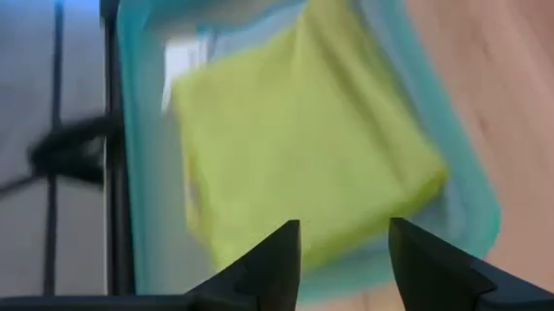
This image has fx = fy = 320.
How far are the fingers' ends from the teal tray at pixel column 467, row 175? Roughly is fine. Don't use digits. One hundred fifteen millimetres.
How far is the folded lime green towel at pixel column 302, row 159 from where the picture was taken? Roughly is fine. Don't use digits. One hundred ninety-six millimetres.
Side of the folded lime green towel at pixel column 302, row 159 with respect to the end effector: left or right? Left.
